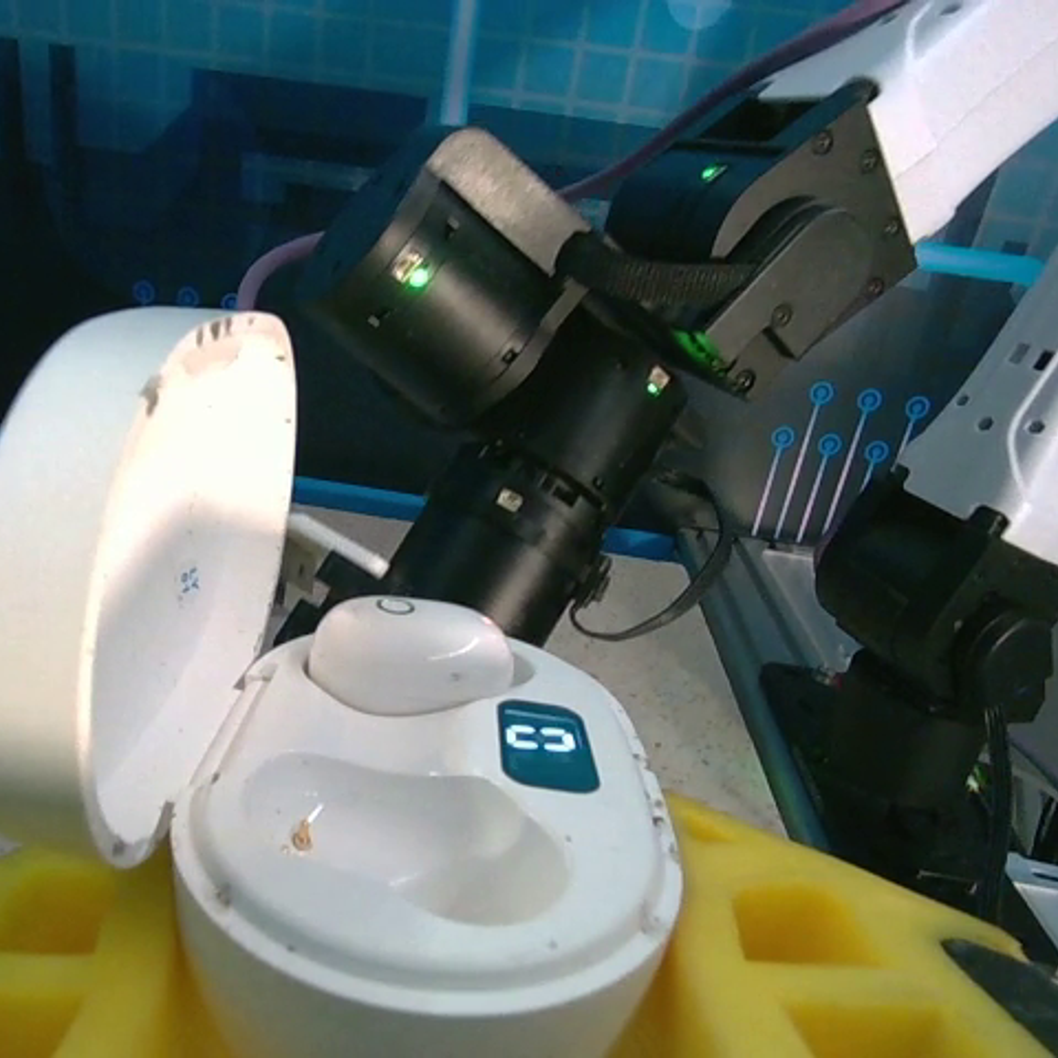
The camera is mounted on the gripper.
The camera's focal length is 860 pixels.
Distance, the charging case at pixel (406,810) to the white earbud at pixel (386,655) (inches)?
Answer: 0.7 inches
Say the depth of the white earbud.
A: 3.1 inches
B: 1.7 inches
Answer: A
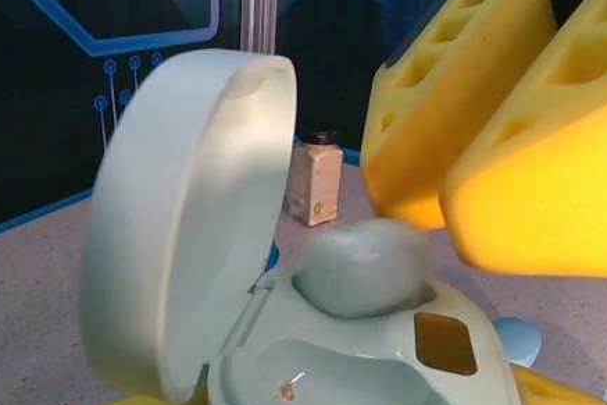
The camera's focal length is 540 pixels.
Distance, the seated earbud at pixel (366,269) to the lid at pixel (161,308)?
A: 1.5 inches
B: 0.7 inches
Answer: A
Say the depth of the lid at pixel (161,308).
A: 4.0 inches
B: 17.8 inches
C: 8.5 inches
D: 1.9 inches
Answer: D
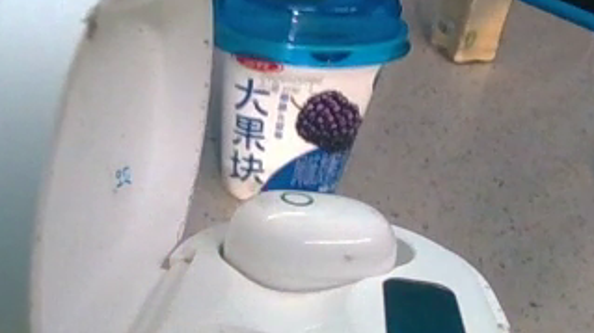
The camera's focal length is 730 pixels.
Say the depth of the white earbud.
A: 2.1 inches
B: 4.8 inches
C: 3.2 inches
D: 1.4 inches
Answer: C
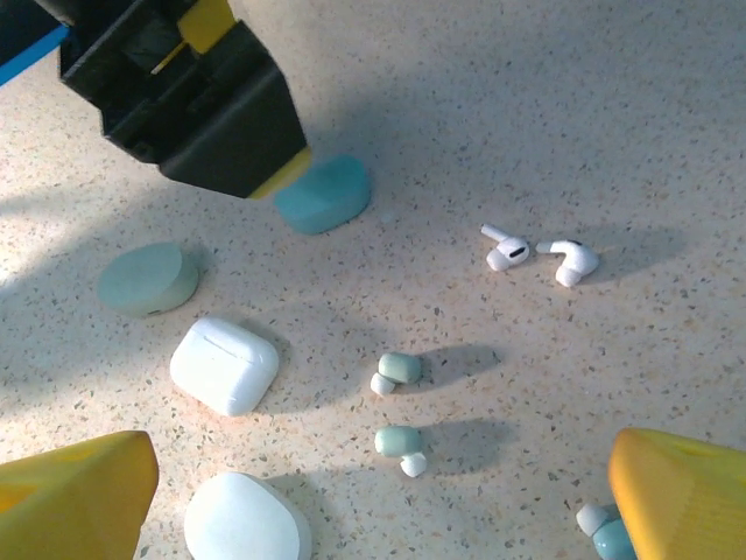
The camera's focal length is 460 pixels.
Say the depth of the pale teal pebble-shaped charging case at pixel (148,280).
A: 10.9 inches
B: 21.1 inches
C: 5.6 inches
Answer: A
